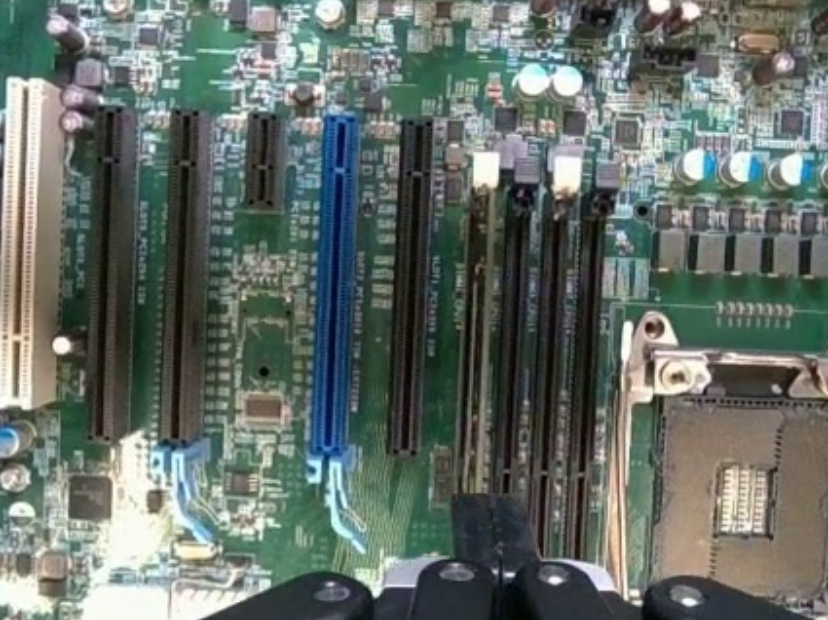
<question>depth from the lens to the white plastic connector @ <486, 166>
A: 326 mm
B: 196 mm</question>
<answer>B: 196 mm</answer>
